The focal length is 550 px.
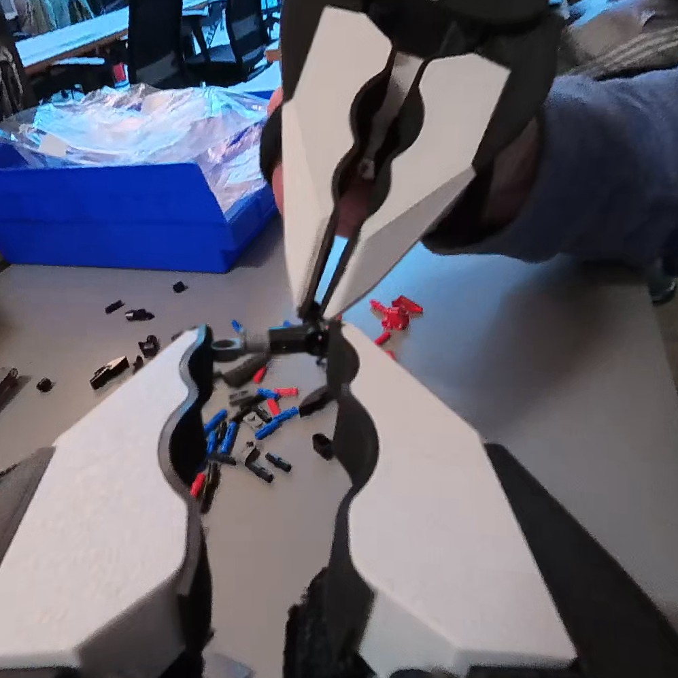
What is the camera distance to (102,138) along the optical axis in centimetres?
48.5

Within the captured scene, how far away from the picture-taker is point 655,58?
5.746ft

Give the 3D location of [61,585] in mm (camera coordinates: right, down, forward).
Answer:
(-35, 31, 63)

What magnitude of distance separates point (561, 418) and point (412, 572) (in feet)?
0.885

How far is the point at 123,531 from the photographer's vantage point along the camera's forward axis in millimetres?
71

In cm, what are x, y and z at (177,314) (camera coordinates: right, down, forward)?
(-13.5, -1.9, 43.9)

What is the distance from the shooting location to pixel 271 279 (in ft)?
1.562

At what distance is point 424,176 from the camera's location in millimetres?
168

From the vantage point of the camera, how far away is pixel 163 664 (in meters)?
0.068

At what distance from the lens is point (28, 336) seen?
1.416ft

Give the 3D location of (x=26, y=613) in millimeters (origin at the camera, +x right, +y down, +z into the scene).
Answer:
(-38, 33, 59)

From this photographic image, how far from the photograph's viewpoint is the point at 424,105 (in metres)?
0.179

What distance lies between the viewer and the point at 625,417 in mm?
314
